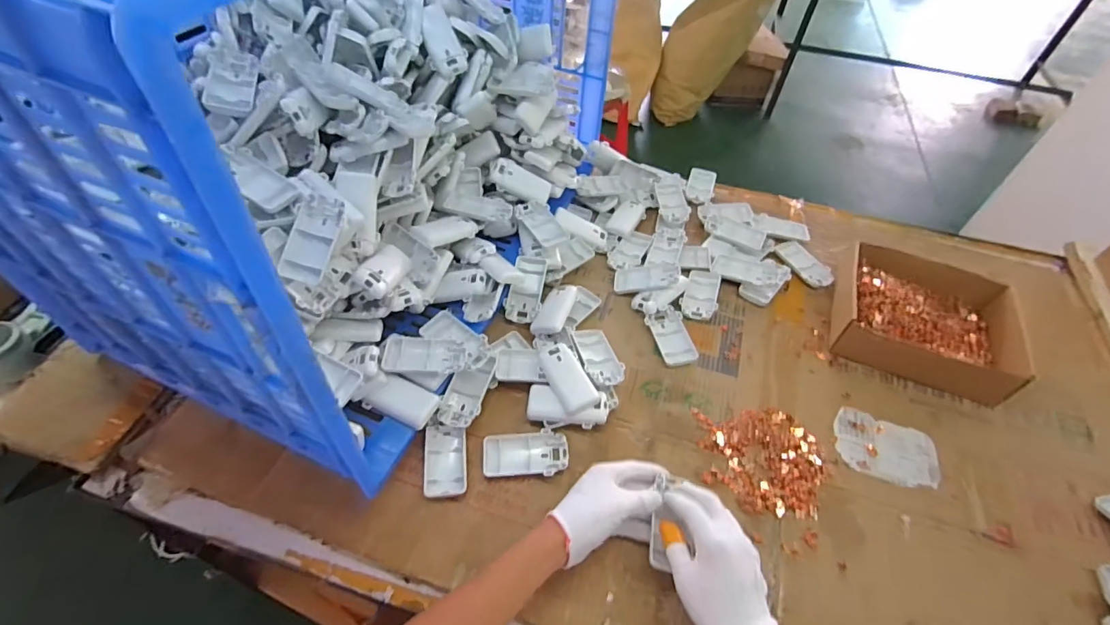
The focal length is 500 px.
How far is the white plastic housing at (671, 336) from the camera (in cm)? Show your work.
Edges: (659, 312), (684, 365)
Physical size ≈ 8.1 cm
Size in pixels = √((684 - 659)² + (365 - 312)²) = 59 px
Distance from the camera = focal length · physical size / size in pixels = 500 · 8.1 / 59 = 68.6 cm
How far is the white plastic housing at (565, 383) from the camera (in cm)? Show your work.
Edges: (546, 345), (586, 408)
Physical size ≈ 9.2 cm
Size in pixels = √((586 - 546)² + (408 - 345)²) = 75 px
Distance from the camera = focal length · physical size / size in pixels = 500 · 9.2 / 75 = 61.3 cm
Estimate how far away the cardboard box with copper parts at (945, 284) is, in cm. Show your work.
Edges: (833, 297), (1032, 361)
Physical size ≈ 29.1 cm
Size in pixels = √((1032 - 833)² + (361 - 297)²) = 209 px
Distance from the camera = focal length · physical size / size in pixels = 500 · 29.1 / 209 = 69.6 cm
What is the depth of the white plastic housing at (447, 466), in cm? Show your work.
Edges: (444, 426), (444, 498)
Physical size ≈ 8.2 cm
Size in pixels = 498 - 426 = 72 px
Distance from the camera = focal length · physical size / size in pixels = 500 · 8.2 / 72 = 56.9 cm
